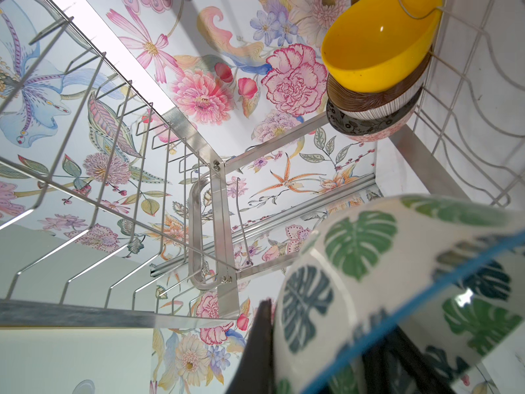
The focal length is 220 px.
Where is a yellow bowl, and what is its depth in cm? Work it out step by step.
Position in the image: (376, 43)
Endpoints: (326, 33), (423, 57)
Apparent size = √((423 - 326)² + (57 - 33)²) = 100 px
Physical size ≈ 10.6 cm
Distance = focal length × physical size / apparent size = 220 × 10.6 / 100 = 23.3 cm
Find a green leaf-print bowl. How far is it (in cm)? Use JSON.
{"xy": [381, 242], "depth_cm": 5.7}
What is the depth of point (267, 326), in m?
0.076
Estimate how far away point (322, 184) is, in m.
0.748
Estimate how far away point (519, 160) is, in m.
0.216
